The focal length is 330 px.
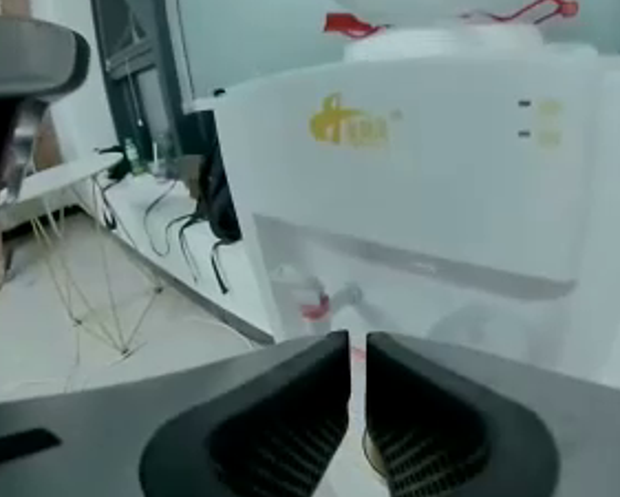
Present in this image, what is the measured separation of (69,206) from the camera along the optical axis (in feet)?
9.209

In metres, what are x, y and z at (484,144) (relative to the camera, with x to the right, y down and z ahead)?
(0.084, -0.047, 0.140)

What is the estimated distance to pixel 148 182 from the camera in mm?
1822

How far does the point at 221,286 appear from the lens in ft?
4.054

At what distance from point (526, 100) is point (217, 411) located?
0.158 meters

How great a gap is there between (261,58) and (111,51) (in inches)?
58.33

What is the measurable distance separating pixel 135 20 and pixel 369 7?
200.3 centimetres

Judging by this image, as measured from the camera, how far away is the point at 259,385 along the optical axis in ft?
0.273

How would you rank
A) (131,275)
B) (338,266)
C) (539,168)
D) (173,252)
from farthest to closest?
(131,275) > (173,252) > (338,266) > (539,168)

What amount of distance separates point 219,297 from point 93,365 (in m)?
0.573

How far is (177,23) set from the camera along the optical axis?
1.280 metres

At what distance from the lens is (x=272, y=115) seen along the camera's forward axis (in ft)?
0.757

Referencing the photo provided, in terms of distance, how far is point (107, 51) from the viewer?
183.4 cm

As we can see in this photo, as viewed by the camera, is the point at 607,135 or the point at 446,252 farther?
the point at 446,252

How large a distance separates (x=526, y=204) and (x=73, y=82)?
212 mm

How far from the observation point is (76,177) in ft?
3.330

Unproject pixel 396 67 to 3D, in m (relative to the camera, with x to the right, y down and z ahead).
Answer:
(0.044, -0.093, 0.152)

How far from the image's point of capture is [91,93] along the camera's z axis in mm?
1907

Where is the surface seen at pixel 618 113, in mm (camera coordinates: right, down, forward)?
(128, -49, 96)

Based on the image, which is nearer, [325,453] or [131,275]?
[325,453]

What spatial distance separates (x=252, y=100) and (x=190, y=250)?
1131 mm

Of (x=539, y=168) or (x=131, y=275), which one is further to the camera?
(x=131, y=275)

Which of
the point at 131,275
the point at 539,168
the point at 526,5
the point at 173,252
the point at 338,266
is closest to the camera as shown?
the point at 539,168
